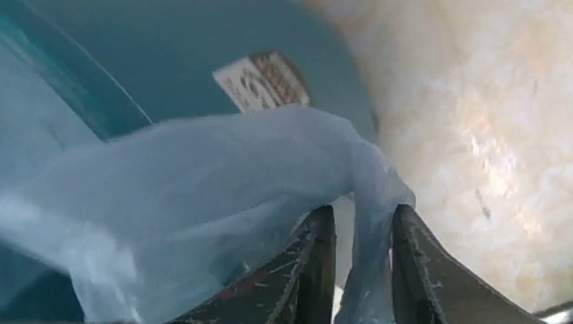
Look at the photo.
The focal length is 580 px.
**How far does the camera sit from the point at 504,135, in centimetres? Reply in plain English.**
The camera is 35.7 cm from the point at 504,135.

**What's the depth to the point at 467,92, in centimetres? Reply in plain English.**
About 35.6 cm.

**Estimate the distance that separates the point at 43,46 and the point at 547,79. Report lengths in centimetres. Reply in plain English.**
Around 28.5 cm, point to point.

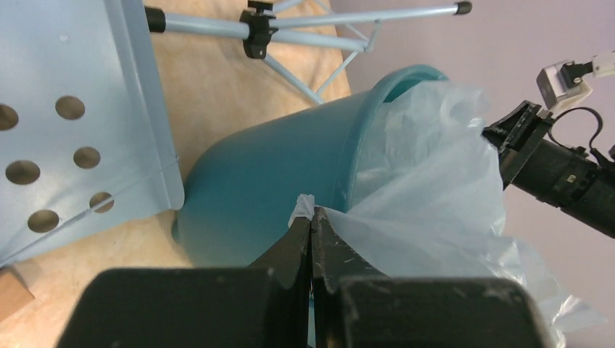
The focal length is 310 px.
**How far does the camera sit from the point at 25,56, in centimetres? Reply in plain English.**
The camera is 23.1 cm from the point at 25,56.

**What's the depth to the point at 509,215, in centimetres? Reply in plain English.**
About 63.6 cm.

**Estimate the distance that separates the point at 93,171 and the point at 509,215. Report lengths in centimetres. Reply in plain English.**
Around 70.4 cm, point to point.

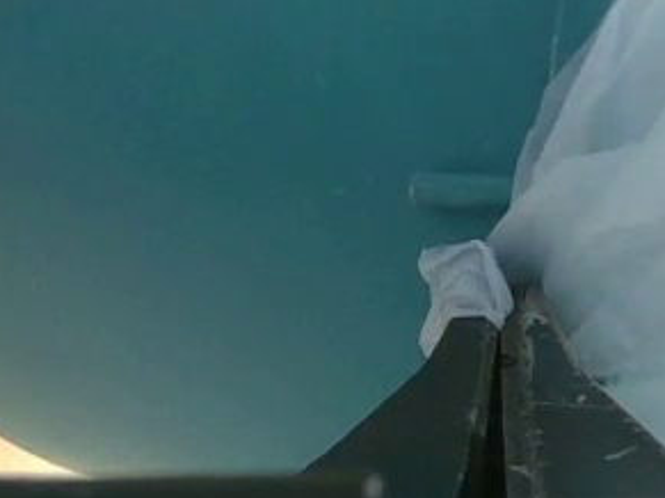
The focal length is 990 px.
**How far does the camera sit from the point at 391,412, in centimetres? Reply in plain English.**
The camera is 9.7 cm from the point at 391,412.

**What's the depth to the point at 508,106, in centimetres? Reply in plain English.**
About 14.7 cm.

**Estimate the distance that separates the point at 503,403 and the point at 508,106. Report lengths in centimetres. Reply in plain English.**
Around 6.1 cm, point to point.

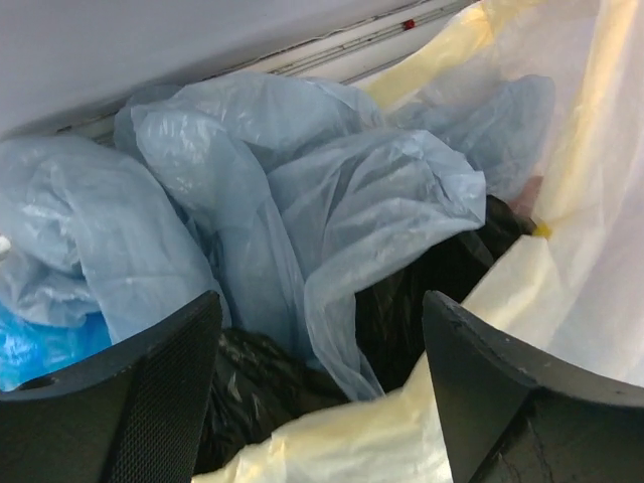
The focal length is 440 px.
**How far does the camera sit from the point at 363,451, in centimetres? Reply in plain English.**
The camera is 15.5 cm from the point at 363,451.

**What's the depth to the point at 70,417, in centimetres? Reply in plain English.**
About 6.1 cm.

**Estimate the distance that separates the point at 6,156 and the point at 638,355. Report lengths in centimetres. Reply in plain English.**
Around 28.3 cm, point to point.

